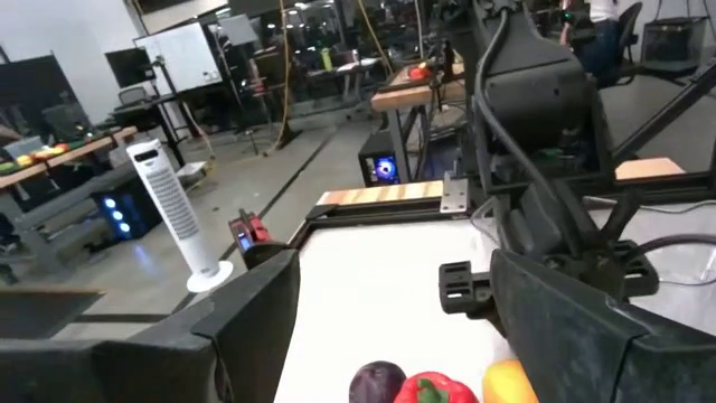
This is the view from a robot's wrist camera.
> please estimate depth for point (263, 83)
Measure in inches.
The camera is separated from point (263, 83) by 183.6 inches.
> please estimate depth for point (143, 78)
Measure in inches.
The camera is separated from point (143, 78) by 148.2 inches.
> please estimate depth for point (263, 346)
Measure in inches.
The camera is separated from point (263, 346) by 3.0 inches.
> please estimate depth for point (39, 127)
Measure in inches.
The camera is separated from point (39, 127) by 137.9 inches.
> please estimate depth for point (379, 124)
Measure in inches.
The camera is separated from point (379, 124) by 192.2 inches.
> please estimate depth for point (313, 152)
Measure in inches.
The camera is separated from point (313, 152) by 175.4 inches.
